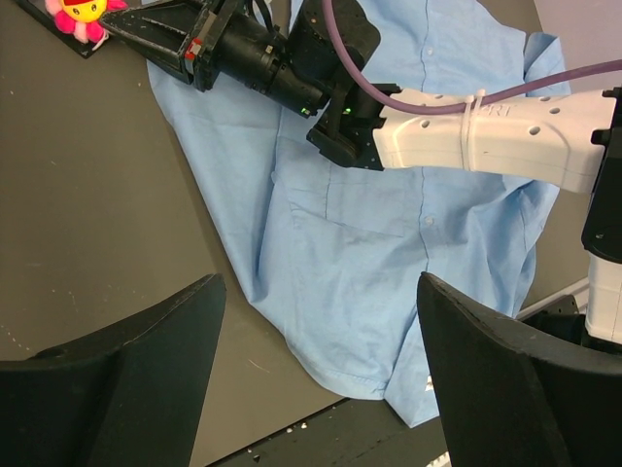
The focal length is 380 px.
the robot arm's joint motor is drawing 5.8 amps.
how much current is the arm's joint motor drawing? 5.8 amps
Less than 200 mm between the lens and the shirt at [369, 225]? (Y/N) N
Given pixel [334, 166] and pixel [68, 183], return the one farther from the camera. Pixel [334, 166] is the farther one.
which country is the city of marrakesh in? marrakesh is in morocco.
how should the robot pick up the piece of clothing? pinch it gently by an edge or corner and lift slowly so it doesn't snag or bunch up.
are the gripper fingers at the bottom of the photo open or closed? they're open, with a wide gap between them.
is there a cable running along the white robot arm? yes, a purple cable runs along it.
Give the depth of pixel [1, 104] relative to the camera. It's roughly 323 mm from the lens.
